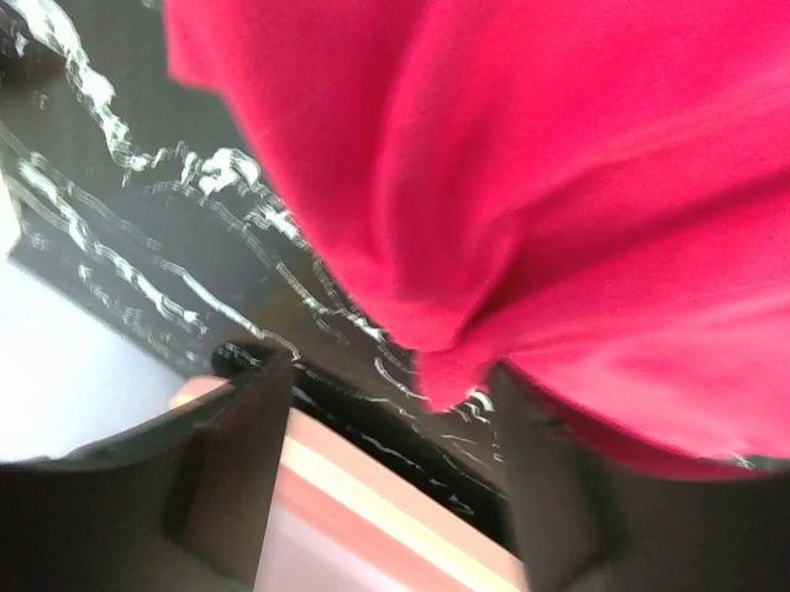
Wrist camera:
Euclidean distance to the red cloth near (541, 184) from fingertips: 0.074 m
